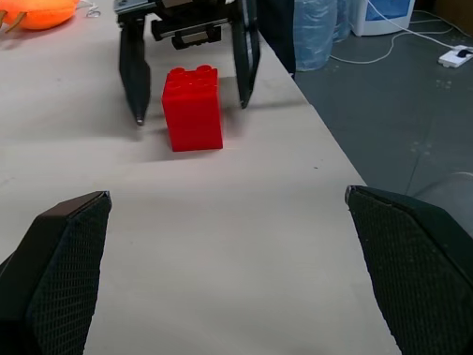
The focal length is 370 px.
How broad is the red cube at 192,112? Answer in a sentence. The physical width of the red cube at 192,112 comes out to 33 mm.
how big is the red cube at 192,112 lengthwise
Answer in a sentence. Tip to tip, the red cube at 192,112 measures about 49 mm.
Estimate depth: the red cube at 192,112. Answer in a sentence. The distance from the camera to the red cube at 192,112 is 214 mm.
